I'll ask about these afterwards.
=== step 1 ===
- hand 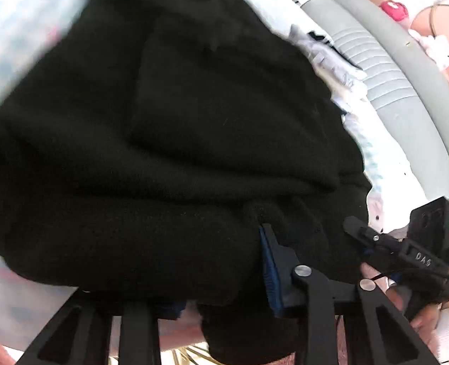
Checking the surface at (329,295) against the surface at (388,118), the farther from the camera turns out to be the surface at (388,118).
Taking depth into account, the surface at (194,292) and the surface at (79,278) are five centimetres apart.
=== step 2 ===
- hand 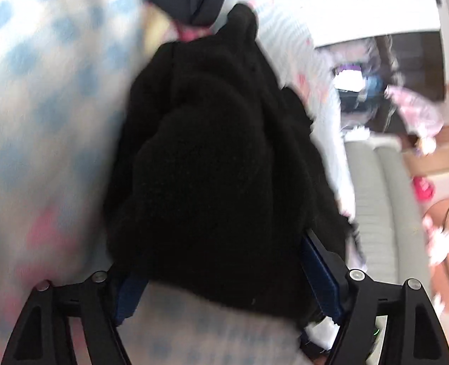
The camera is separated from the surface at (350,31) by one hundred twenty-two centimetres.
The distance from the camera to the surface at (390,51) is one hundred twenty centimetres.
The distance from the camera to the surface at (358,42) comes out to one hundred twenty-eight centimetres.
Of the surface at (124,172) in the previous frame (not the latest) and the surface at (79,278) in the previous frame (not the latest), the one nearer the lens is the surface at (79,278) in the previous frame (not the latest).
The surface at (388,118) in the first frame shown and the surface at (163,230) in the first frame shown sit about ninety-nine centimetres from each other.
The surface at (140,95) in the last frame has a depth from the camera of ten centimetres.
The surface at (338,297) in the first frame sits seven centimetres from the camera.
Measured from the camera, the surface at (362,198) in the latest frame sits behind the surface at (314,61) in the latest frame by twenty-eight centimetres.
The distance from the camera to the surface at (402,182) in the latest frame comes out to ninety-seven centimetres.
